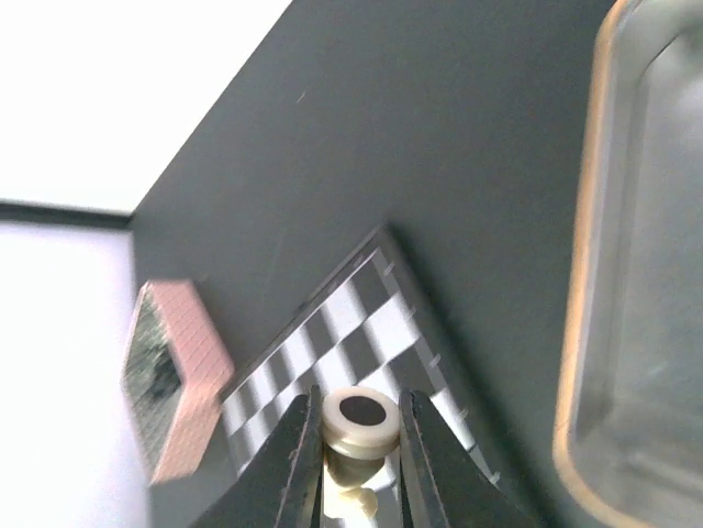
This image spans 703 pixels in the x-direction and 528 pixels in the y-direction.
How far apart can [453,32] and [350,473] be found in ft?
0.849

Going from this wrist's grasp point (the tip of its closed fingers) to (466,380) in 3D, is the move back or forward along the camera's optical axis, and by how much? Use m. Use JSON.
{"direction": "forward", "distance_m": 0.132}

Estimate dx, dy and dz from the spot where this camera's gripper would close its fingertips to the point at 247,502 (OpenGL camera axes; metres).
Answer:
(-0.015, 0.004, 0.042)

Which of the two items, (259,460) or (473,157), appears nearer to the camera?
(259,460)

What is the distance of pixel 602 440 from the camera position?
18.7cm

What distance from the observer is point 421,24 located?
0.906ft

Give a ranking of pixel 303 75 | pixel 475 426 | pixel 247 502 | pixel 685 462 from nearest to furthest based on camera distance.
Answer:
pixel 247 502, pixel 685 462, pixel 475 426, pixel 303 75

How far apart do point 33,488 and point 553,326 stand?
0.738 meters

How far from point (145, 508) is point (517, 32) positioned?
2.634 feet

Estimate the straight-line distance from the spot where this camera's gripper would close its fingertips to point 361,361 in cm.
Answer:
19.0

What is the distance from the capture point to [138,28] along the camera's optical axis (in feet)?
1.390

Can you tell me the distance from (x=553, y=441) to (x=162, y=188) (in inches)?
24.06

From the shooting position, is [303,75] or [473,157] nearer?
[473,157]

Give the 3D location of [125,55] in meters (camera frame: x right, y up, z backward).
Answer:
(-0.236, 0.223, -0.453)

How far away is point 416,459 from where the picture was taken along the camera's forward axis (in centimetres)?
6.3

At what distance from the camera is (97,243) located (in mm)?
763

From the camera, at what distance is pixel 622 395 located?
0.602 feet

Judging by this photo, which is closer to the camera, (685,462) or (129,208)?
(685,462)

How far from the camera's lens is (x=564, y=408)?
6.25 inches

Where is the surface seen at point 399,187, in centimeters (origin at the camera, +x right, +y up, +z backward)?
(3.5, 5.1, -28.5)

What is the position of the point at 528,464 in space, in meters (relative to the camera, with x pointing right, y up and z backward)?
(0.090, -0.098, -0.209)

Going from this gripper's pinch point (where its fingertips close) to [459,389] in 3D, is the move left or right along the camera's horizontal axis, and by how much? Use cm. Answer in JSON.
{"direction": "right", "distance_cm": 5.7}

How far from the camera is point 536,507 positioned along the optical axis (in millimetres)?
199

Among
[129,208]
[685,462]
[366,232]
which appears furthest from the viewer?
[129,208]

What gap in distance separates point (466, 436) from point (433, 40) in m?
0.235

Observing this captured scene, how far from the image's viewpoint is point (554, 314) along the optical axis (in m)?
0.207

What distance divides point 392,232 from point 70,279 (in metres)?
0.659
